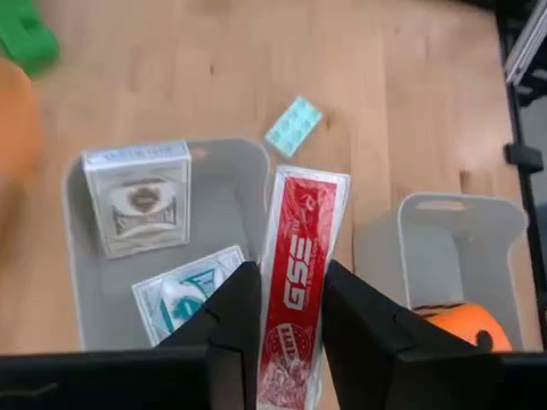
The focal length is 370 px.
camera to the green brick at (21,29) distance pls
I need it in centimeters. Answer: 28.7 cm
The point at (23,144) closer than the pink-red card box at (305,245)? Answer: No
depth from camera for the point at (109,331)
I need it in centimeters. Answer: 27.0 cm
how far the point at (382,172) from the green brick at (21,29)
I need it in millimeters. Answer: 356 mm
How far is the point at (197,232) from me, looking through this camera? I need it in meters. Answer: 0.314 m
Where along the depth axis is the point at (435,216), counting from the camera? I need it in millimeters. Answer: 367 mm
